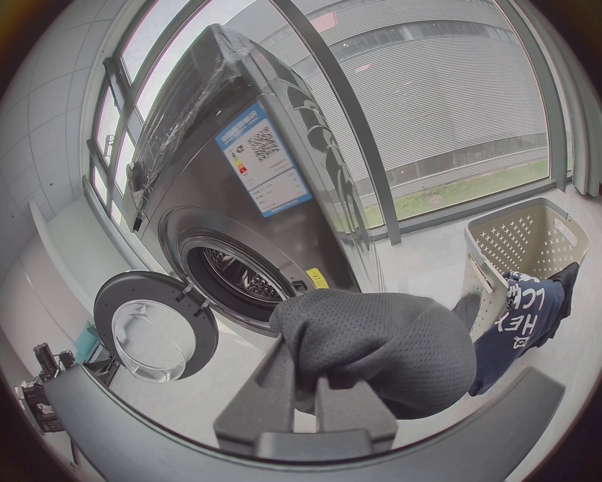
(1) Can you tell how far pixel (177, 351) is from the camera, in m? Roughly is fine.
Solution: 0.37 m.
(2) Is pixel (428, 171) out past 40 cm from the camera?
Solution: Yes.
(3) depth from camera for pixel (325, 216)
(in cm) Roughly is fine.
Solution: 18 cm.
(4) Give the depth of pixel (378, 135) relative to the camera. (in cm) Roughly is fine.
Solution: 71 cm.
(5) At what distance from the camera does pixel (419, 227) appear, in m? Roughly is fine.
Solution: 0.84 m.
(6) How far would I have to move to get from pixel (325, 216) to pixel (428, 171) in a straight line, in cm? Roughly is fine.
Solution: 95 cm.
